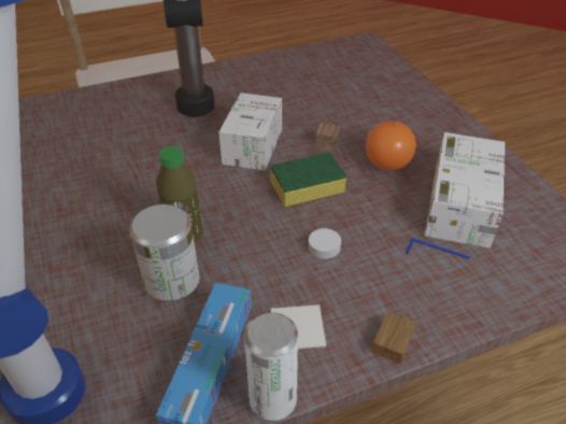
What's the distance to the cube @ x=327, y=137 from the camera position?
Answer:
around 97.2 cm
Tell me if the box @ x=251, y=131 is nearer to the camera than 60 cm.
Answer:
no
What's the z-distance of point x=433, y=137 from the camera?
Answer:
around 102.2 cm
